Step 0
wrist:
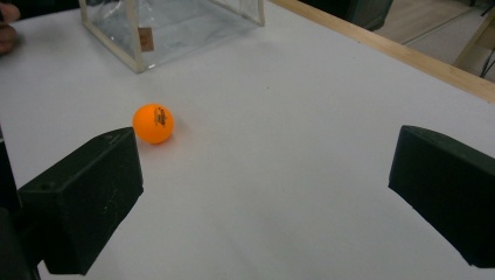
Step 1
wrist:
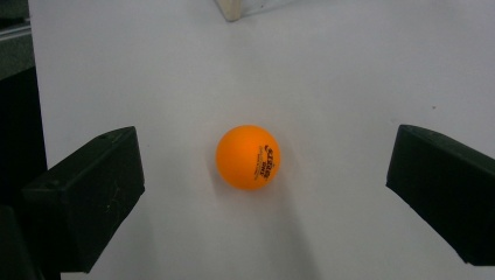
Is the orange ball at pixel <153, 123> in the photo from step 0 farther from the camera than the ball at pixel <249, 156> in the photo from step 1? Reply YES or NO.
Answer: YES
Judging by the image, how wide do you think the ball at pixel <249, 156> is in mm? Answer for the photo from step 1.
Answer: 38 mm
